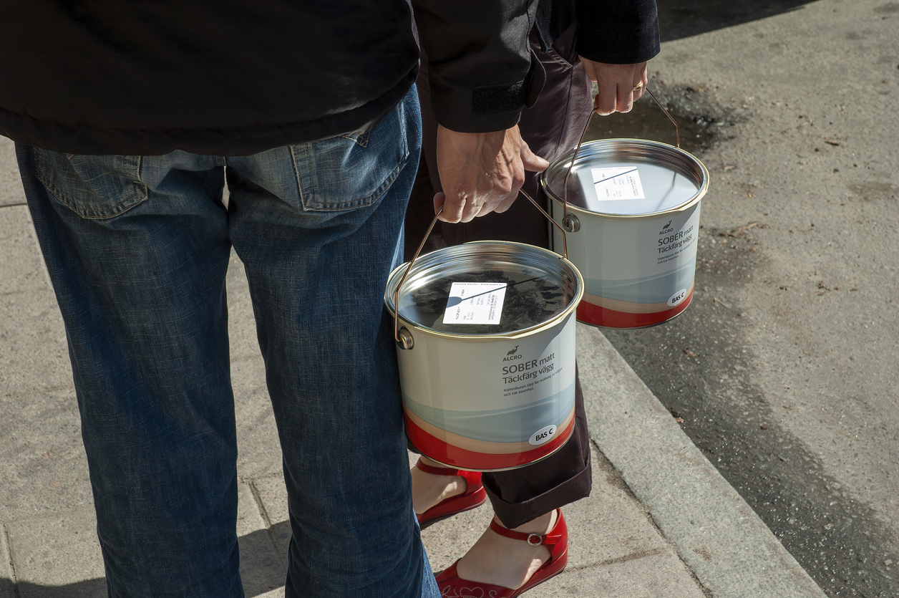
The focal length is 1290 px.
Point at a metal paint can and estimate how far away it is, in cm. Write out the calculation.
Location: (487, 352)
Edges: (484, 241), (489, 470)
Span in the image = √((489 − 484)² + (470 − 241)²) = 229 px
Physical span ≈ 27.7 cm
Distance = focal length × physical span ÷ span in the image = 1290 × 27.7 ÷ 229 = 156.0 cm
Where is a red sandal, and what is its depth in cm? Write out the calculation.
Location: (456, 501)
Edges: (416, 516), (480, 478)
Span in the image = √((480 − 416)² + (516 − 478)²) = 74 px
Physical span ≈ 11.9 cm
Distance = focal length × physical span ÷ span in the image = 1290 × 11.9 ÷ 74 = 207.4 cm
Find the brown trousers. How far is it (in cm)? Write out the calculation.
Location: (531, 228)
Edges: (531, 34), (531, 516)
Span in the image = 516 − 34 = 482 px
Physical span ≈ 67.0 cm
Distance = focal length × physical span ÷ span in the image = 1290 × 67.0 ÷ 482 = 179.3 cm
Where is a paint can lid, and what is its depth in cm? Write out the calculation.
Location: (485, 289)
Edges: (385, 295), (581, 284)
Span in the image = √((581 − 385)² + (295 − 284)²) = 196 px
Physical span ≈ 24.8 cm
Distance = focal length × physical span ÷ span in the image = 1290 × 24.8 ÷ 196 = 163.2 cm
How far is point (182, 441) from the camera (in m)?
1.506
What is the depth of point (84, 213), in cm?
139.1
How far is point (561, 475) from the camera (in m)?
1.856
